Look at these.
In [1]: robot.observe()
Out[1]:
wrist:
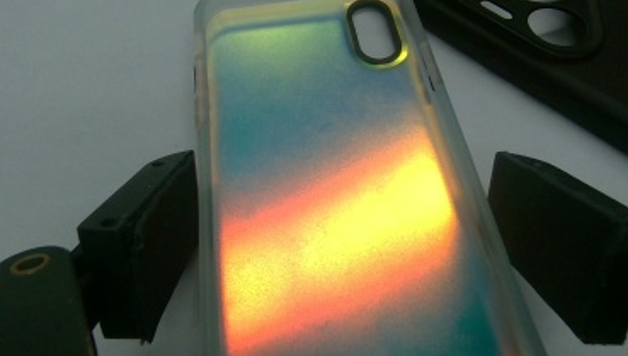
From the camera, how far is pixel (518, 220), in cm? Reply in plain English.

Pixel (518, 220) sits about 8.2 cm away.

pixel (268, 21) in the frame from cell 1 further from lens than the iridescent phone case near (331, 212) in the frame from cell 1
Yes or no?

yes

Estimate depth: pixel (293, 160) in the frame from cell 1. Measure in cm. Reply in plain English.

I'd say 9.3 cm.

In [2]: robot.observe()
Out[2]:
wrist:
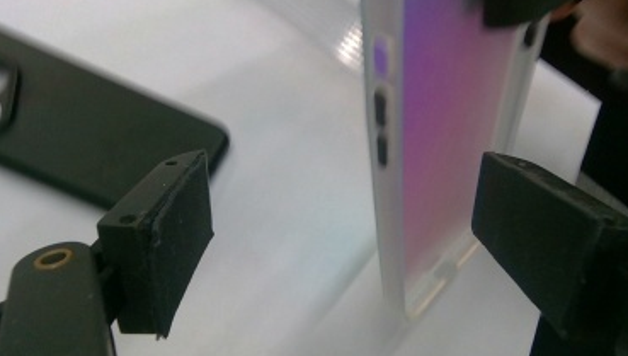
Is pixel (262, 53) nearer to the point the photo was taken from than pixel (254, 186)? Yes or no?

no

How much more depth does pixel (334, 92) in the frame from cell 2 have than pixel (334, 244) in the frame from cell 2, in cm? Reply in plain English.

by 7.2 cm

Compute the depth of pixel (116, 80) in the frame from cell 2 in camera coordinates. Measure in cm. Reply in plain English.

Depth: 21.8 cm.

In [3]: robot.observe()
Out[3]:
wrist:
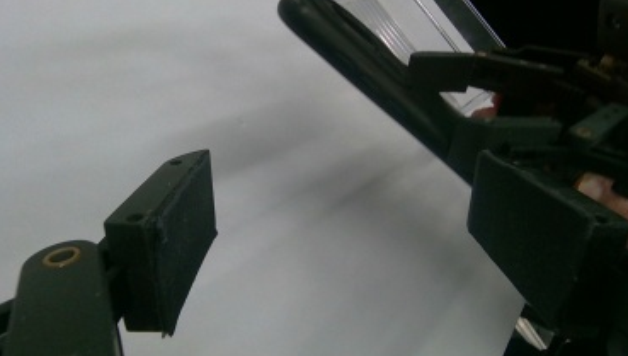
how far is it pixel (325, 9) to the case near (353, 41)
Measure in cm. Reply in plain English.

roughly 1.6 cm

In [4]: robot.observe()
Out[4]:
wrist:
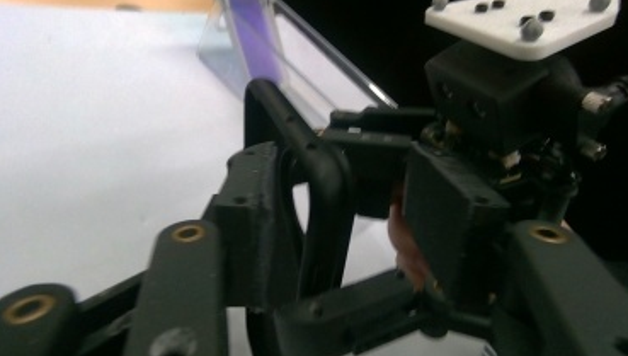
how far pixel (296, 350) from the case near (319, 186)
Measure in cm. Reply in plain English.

approx 5.0 cm

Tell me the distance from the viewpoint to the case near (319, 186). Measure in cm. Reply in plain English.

About 12.4 cm.

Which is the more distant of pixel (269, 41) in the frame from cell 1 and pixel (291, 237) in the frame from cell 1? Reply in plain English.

Pixel (269, 41) in the frame from cell 1 is farther.

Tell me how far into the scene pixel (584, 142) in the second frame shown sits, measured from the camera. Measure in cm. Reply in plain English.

Its depth is about 36.9 cm.

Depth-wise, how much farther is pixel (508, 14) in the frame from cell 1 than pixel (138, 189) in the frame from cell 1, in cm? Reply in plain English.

My estimate is 5.2 cm.

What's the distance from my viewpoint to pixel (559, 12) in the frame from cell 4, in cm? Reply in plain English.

It's 12.5 cm away.

